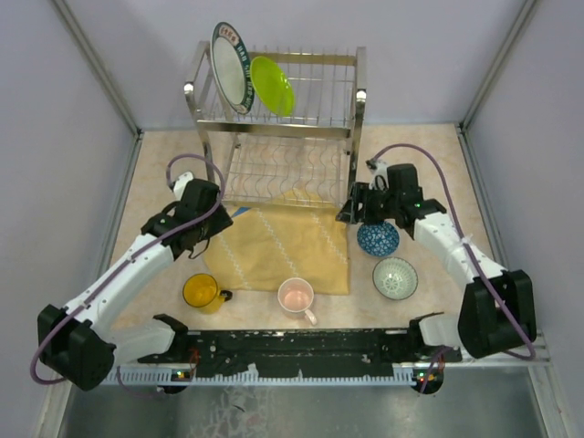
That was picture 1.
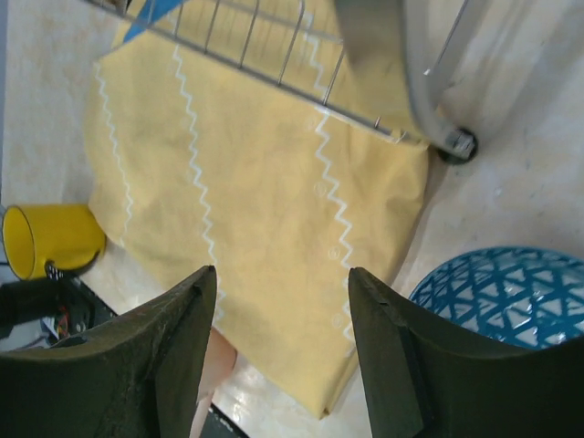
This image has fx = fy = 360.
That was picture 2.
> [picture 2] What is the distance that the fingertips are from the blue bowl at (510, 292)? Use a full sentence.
From the fingertips, the distance to the blue bowl at (510, 292) comes to 144 mm.
